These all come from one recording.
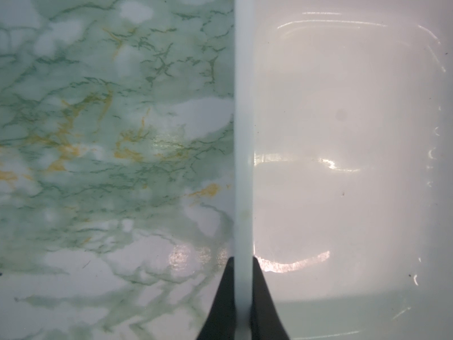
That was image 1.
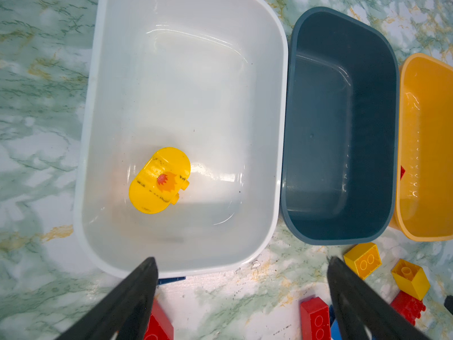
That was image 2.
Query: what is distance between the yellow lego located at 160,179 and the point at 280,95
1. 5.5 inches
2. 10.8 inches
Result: 1
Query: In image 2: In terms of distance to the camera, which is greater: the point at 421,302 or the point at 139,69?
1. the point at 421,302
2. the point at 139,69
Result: 1
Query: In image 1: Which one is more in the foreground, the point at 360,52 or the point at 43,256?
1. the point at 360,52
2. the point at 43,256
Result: 1
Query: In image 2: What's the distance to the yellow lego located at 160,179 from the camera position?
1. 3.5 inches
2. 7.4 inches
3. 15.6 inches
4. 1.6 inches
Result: 2
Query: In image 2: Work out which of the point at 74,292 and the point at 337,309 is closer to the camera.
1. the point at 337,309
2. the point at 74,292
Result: 1
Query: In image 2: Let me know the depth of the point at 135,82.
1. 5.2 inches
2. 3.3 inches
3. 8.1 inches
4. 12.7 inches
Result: 3
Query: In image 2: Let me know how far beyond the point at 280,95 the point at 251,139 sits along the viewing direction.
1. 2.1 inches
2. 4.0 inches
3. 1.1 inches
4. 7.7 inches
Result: 1
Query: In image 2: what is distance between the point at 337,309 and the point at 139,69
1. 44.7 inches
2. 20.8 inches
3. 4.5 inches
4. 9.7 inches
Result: 4
